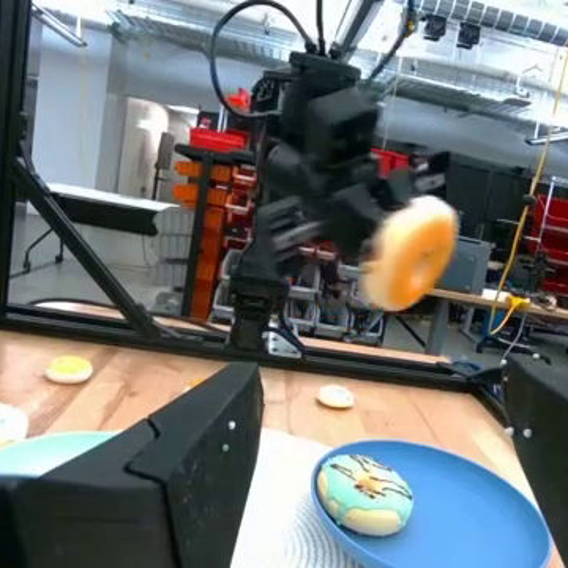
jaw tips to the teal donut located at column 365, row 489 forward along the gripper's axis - 0.227 m
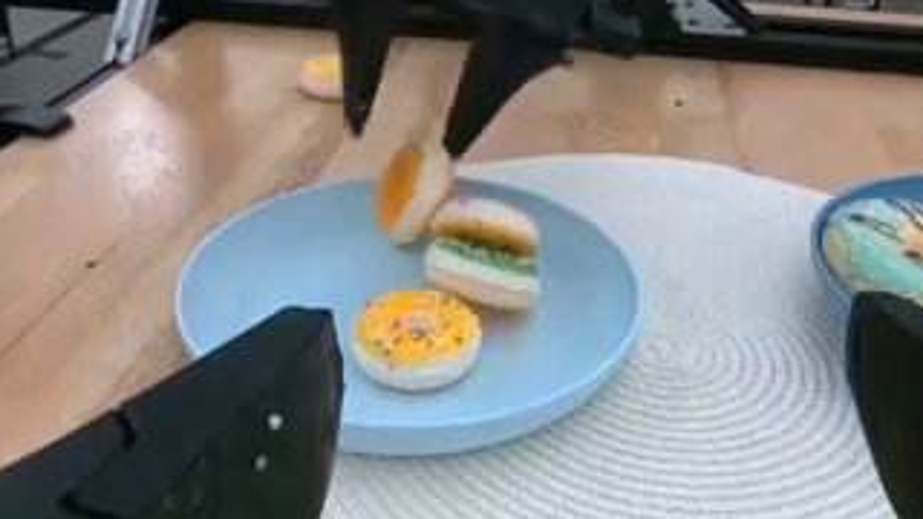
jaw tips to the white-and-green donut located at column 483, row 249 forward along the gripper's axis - 0.248 m
